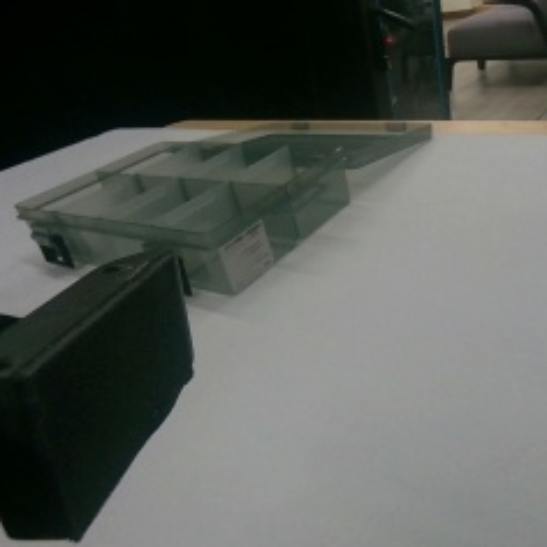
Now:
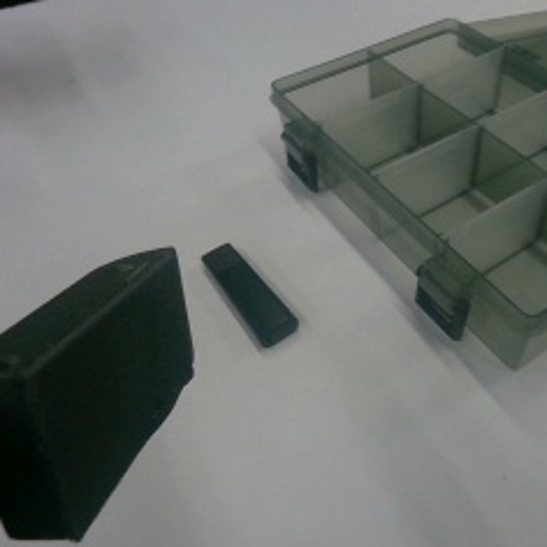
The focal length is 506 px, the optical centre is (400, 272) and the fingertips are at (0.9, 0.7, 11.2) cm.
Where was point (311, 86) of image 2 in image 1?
[54, 203]
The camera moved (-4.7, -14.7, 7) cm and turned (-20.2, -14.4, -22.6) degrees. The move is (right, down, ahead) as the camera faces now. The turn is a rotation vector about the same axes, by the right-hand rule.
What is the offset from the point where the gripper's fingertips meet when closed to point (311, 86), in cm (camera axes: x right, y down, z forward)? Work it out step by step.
Same point in image 1: (54, 203)
Lens distortion: small
With the camera's turn undone = (54, 203) rotated by (20.2, 14.4, 22.6) degrees = (264, -85)
Parallax in y = -85 − 86 = -171 px
Pixels from centre = -85 − 272 = -357 px
Depth = (focal length × move down − pixels from centre × move ahead) ÷ parallax = (506 × (-14.7) − (-357) × 7) ÷ (-171) = (-7438.2 − (-2499)) ÷ (-171) = -4939.2 ÷ (-171) = 28.9 cm
Right of the camera = (x − centre x) × depth ÷ focal length = (311 − 400) × 28.9 ÷ 506 = -5.1 cm
Down from the camera = (y − centre y) × depth ÷ focal length = (86 − 272) × 28.9 ÷ 506 = -10.6 cm
Offset = (right, down, depth) − fingertips = (-5.1, -10.6, 28.9) − (0.9, 0.7, 11.2) = (-6.0, -11.3, 17.7) cm
If I closed now, would that point be between the fingertips? no
